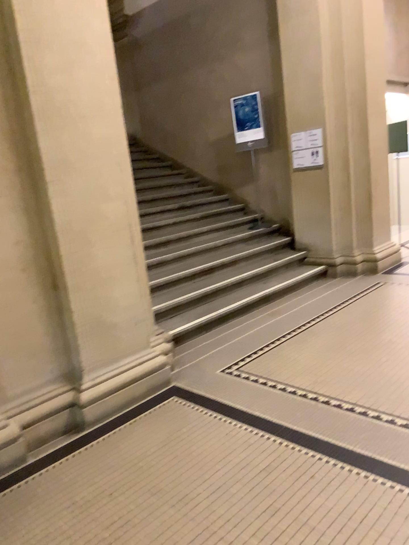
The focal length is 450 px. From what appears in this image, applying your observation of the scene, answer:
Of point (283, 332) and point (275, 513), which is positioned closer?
point (275, 513)

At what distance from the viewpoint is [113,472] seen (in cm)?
236

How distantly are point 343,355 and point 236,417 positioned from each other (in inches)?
44.0

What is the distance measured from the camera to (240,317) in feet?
15.0

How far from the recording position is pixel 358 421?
8.35 feet

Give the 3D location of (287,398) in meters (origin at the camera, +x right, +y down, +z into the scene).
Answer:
(0.53, 0.82, 2.90)

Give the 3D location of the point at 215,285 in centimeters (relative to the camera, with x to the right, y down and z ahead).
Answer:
(11, 16, 487)

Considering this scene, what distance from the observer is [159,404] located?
2988 millimetres

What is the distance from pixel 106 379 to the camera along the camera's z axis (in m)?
2.95

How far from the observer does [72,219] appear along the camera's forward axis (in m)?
2.75

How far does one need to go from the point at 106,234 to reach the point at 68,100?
833mm

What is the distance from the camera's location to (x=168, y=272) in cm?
500

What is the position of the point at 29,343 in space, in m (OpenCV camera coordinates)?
(-1.05, 0.43, 2.70)

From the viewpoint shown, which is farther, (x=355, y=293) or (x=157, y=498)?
(x=355, y=293)

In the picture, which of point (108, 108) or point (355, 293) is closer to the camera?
point (108, 108)

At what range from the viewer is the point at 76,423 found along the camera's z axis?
9.27 ft

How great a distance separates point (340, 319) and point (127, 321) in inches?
83.0

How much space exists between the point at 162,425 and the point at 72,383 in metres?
0.64

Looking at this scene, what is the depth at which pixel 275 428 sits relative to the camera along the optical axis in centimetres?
258

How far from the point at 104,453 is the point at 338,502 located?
1.28 metres

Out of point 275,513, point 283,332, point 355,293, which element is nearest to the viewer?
point 275,513

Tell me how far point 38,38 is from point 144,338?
6.56ft

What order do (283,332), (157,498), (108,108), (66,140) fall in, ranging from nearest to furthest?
(157,498) < (66,140) < (108,108) < (283,332)
